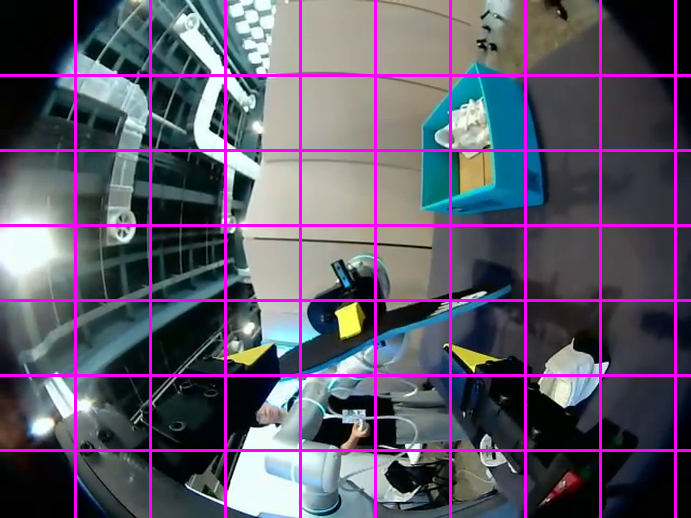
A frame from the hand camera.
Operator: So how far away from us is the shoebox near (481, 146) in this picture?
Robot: 0.5 metres
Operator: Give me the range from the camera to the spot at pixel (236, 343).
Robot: 5.7 metres
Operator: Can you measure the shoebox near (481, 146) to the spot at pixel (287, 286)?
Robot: 1.7 metres
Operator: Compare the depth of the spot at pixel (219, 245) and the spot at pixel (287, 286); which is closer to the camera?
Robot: The spot at pixel (287, 286)
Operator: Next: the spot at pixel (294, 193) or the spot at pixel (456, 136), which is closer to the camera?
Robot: The spot at pixel (456, 136)
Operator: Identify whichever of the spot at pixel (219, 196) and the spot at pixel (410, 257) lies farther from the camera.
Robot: The spot at pixel (219, 196)
